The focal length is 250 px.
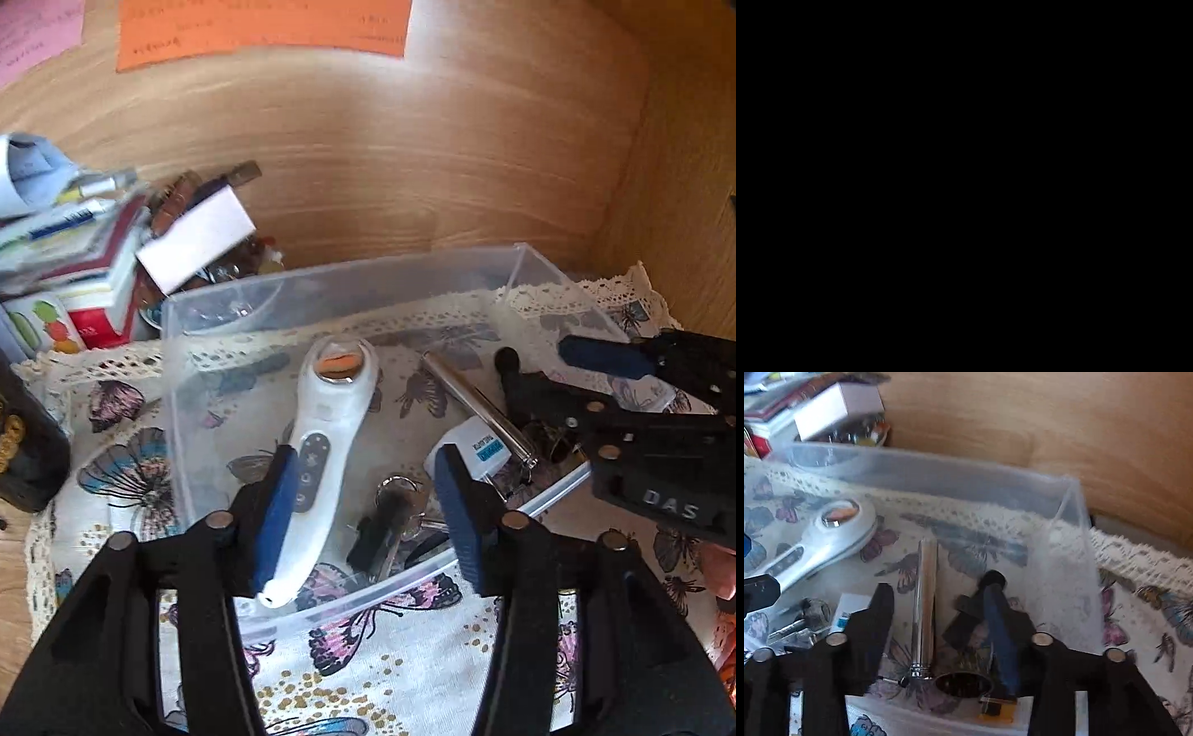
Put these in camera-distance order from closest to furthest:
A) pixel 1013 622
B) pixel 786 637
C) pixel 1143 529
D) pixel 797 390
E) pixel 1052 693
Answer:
pixel 1052 693 → pixel 1013 622 → pixel 786 637 → pixel 797 390 → pixel 1143 529

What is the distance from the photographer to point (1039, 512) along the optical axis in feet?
0.679

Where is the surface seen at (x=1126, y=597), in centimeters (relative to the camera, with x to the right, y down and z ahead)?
(14.4, 4.2, 19.6)

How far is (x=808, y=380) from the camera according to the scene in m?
0.179

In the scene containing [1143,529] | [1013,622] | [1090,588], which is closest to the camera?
[1013,622]

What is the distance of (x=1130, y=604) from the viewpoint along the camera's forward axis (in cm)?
19.2

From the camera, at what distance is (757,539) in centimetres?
18.3

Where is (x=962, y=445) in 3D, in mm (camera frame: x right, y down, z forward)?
(-5, -120, 264)

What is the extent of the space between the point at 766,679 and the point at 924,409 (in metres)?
0.271

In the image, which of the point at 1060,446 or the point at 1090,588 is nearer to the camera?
the point at 1090,588

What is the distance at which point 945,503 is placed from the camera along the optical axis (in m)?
0.222

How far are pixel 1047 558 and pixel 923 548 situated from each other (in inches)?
4.10

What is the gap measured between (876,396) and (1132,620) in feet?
1.105

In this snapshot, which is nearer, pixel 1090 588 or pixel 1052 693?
pixel 1052 693

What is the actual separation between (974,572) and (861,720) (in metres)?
0.137

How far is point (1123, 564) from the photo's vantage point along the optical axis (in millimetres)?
214

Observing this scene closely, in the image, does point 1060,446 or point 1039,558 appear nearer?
point 1039,558

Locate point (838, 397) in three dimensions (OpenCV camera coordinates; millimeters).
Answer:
(-114, -139, 173)

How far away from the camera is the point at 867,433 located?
222 mm

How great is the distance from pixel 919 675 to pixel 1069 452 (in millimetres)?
244

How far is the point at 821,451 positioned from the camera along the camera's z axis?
0.182 m

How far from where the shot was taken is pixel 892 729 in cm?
12.6

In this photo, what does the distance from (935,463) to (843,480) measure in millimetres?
100
